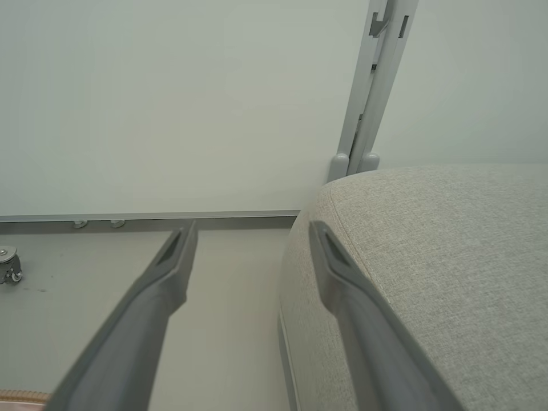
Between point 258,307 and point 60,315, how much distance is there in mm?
402

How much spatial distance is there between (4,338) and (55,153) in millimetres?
378

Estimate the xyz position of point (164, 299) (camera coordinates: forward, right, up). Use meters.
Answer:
(0.078, -0.032, -0.027)

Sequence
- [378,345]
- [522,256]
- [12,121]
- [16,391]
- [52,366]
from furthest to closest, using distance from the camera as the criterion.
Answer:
[12,121]
[52,366]
[16,391]
[522,256]
[378,345]

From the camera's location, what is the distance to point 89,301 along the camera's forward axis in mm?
544

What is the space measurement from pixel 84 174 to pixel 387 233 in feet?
2.023

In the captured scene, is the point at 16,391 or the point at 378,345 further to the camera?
the point at 16,391

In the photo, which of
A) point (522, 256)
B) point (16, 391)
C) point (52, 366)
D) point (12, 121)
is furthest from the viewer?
point (12, 121)

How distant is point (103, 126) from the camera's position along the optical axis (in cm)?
52.2

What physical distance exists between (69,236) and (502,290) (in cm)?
84.5

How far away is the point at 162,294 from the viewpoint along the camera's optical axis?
0.252 feet

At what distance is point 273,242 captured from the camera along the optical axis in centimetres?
72.5

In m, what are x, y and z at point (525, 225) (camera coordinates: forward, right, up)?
(0.266, 0.224, -0.018)

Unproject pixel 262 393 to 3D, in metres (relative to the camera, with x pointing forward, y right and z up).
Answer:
(0.451, -0.018, -0.306)

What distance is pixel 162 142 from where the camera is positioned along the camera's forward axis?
0.563m

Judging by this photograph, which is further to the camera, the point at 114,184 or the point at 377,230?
the point at 114,184

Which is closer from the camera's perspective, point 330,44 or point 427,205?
point 427,205

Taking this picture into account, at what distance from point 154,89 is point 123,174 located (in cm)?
20.9

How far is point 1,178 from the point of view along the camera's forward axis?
0.549m

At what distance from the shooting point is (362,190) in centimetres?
33.8

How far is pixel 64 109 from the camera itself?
1.608ft

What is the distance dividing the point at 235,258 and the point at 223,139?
0.931 feet

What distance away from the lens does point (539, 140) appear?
2.229 ft
